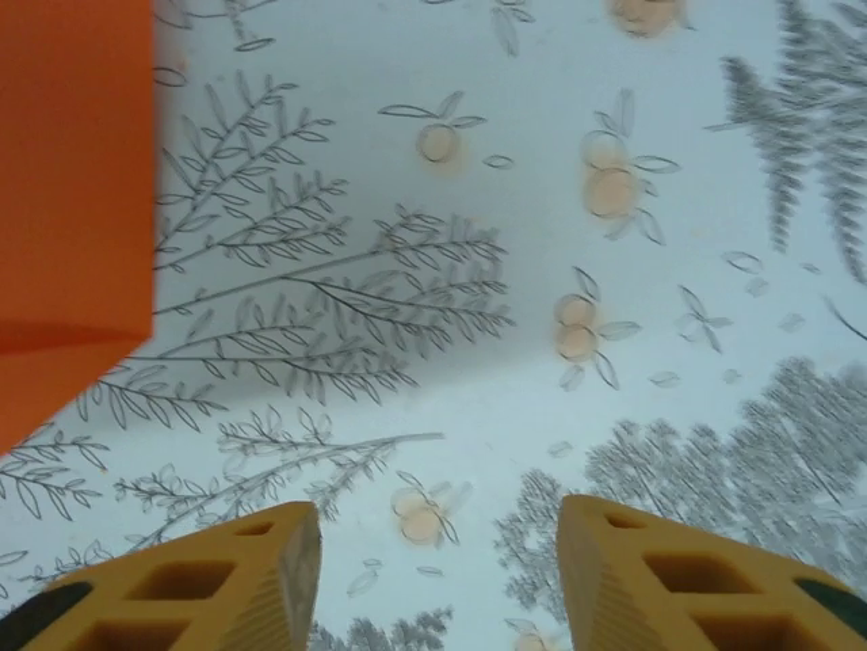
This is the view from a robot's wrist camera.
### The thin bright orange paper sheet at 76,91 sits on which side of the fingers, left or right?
left

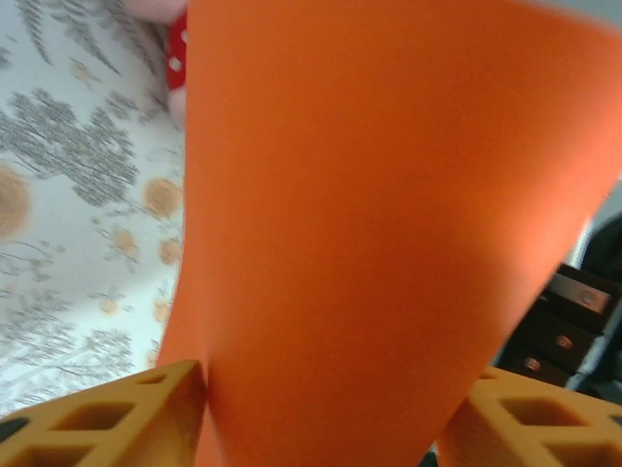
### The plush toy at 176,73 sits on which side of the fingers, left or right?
left

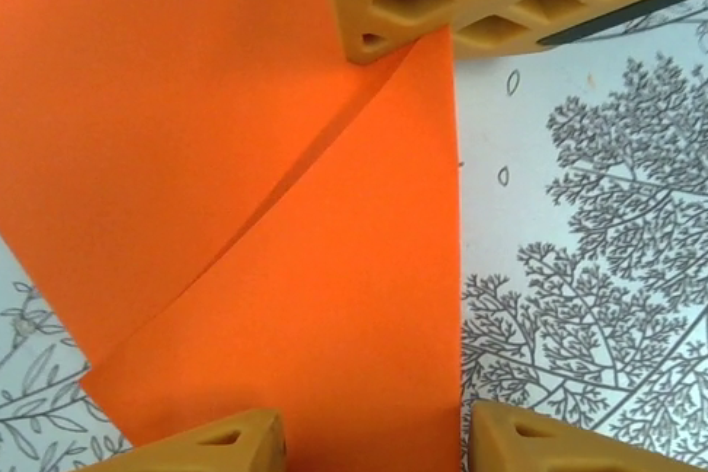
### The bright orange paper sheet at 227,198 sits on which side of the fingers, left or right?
left

